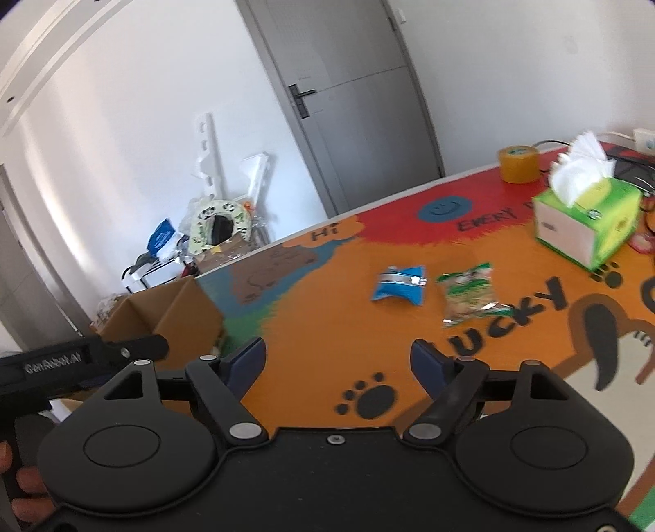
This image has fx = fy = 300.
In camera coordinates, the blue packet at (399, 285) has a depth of 32 centimeters.
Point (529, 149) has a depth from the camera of 45 centimeters.
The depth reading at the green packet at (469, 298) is 27 centimeters.
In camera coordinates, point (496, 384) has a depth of 8 centimeters.
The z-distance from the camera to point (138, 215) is 190 centimeters.
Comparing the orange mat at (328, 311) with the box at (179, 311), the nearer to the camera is the box.
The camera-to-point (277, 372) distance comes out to 31 centimeters.
